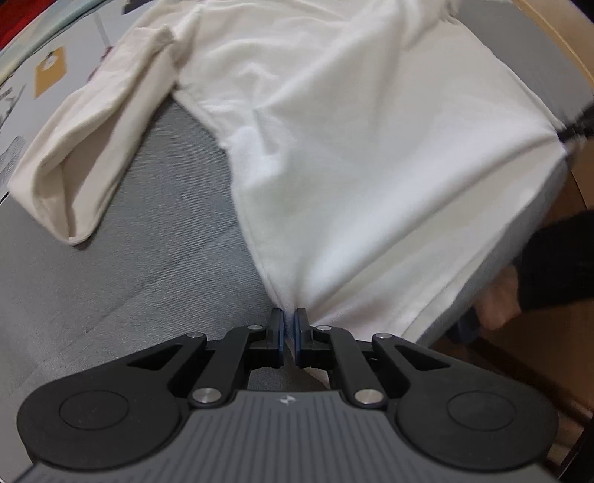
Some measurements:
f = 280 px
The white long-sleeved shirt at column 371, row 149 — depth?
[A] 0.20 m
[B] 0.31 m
[A]
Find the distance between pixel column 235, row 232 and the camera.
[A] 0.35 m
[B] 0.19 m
[B]
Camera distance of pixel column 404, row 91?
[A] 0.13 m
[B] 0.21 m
[B]
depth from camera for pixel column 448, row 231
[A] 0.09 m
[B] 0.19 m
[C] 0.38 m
[B]
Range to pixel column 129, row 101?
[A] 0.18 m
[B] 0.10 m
[A]
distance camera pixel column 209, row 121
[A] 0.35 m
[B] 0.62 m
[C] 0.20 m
[C]
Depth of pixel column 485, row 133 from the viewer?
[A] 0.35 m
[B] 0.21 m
[B]
